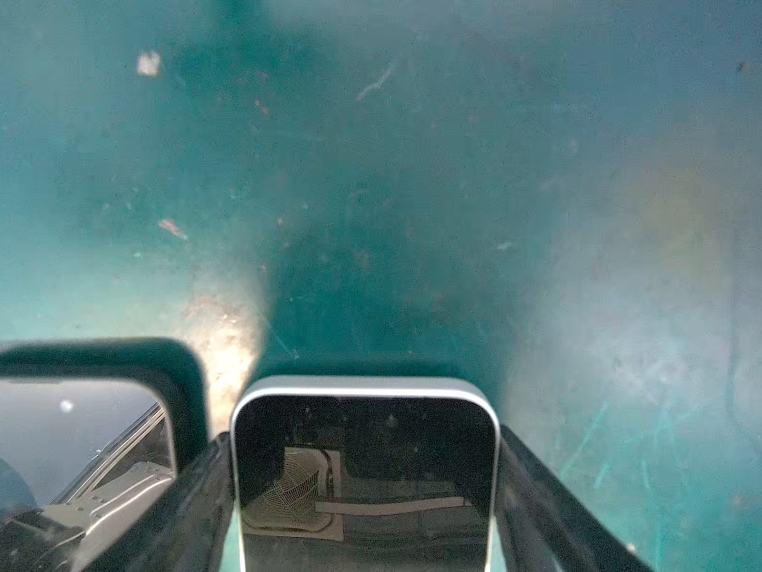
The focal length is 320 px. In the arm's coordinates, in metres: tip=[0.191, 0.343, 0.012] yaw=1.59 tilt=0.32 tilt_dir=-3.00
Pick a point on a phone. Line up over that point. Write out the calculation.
Phone: at (364, 459)
Going straight down, the gripper lands at: (352, 447)
Gap right in the picture ~ 0.004 m
Gap up in the picture ~ 0.003 m
Picture right, in the arm's axes = (cos(yaw), sin(yaw)) = (cos(1.59), sin(1.59)) = (-0.019, 1.000)
Picture up, in the arm's axes = (-sin(yaw), cos(yaw)) = (-1.000, -0.019)
Move = gap right * picture right + gap up * picture up = 0.004 * (-0.019, 1.000) + 0.003 * (-1.000, -0.019) = (-0.003, 0.004) m
Goal = tip + move = (0.191, 0.343) + (-0.003, 0.004) = (0.188, 0.347) m
Length of the move = sqrt((-0.003)**2 + 0.004**2) = 0.005 m
Lined up already (within 0.02 m)? 0.005 < 0.02, so yes
